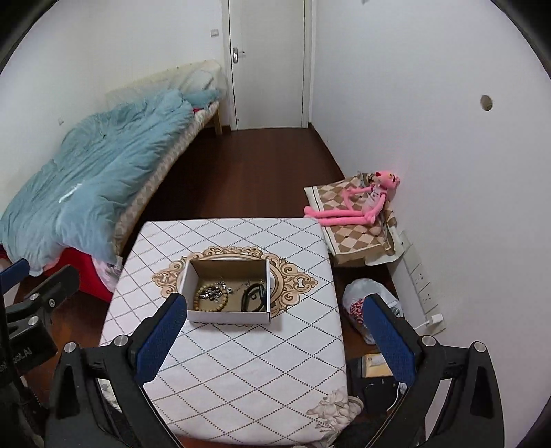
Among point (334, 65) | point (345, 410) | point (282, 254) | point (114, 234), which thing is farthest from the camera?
point (334, 65)

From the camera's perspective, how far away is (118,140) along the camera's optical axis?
100.1 centimetres

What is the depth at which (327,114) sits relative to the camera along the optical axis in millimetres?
1658

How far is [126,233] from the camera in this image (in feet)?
2.189

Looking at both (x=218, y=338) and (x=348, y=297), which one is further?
(x=348, y=297)

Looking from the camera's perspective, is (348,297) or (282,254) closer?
(282,254)

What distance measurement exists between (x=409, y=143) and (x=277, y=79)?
6.300 feet

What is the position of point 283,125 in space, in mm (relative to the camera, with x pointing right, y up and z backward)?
(122, 1337, -2362)

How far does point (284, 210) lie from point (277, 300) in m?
0.947

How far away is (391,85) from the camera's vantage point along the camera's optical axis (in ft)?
2.166

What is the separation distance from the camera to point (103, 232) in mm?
508

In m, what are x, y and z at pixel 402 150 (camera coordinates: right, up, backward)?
(0.532, 0.347, -0.713)

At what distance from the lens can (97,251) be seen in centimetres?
49.4

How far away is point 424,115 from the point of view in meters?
0.524

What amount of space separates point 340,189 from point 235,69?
189.5 cm

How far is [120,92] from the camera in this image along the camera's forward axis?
157.6 centimetres

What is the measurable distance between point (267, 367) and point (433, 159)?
30.53 inches

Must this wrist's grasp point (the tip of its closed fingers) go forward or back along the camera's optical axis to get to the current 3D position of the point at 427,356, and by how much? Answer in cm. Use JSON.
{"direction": "back", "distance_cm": 7.4}

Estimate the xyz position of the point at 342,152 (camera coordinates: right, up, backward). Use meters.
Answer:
(0.506, 0.608, -1.432)

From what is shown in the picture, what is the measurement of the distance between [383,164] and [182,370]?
3.586 ft

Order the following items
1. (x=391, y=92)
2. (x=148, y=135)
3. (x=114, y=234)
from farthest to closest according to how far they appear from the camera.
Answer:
(x=148, y=135), (x=391, y=92), (x=114, y=234)

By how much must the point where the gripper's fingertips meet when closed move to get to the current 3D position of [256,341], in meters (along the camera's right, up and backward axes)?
(-0.036, -0.179, -0.259)

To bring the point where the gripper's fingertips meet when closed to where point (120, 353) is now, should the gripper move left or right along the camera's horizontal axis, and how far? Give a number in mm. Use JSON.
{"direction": "left", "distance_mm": 60}

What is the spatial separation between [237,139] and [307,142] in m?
0.772

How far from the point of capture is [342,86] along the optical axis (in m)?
1.198

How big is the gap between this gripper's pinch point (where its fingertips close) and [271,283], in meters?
0.361

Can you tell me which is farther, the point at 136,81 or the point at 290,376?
the point at 136,81
